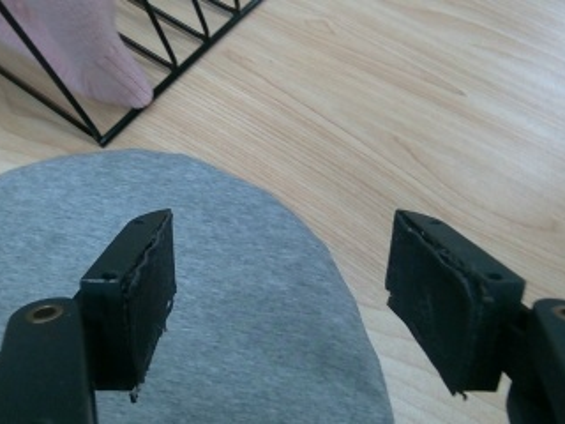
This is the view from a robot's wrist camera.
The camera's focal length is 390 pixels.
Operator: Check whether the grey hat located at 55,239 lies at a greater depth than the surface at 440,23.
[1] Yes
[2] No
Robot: [2] No
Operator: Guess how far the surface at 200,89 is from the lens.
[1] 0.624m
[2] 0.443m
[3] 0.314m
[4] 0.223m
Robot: [4] 0.223m
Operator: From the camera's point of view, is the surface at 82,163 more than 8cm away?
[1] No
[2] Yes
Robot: [2] Yes
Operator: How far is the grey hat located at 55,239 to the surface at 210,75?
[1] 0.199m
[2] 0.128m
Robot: [2] 0.128m
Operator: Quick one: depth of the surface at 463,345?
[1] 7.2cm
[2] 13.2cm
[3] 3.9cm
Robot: [1] 7.2cm
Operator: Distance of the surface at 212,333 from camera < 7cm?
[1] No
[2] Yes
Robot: [1] No
